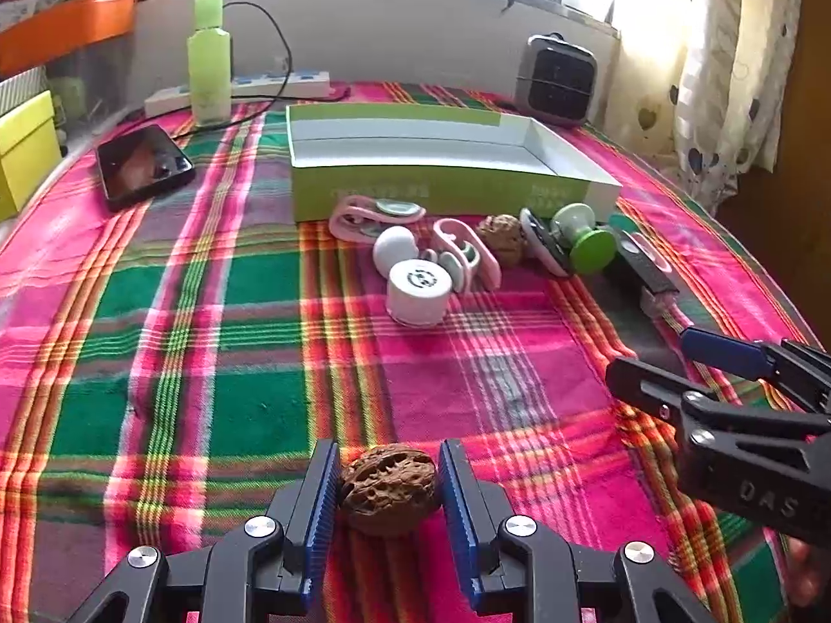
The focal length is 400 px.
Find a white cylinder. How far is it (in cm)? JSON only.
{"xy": [419, 291], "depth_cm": 16.2}
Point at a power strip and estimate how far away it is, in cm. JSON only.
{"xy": [260, 86], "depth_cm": 40.4}
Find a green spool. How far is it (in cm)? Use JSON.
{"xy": [590, 247], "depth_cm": 20.1}
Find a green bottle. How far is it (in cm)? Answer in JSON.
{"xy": [208, 66], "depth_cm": 30.1}
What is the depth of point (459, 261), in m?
0.184
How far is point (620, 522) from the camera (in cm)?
11.8
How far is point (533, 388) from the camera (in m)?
0.157
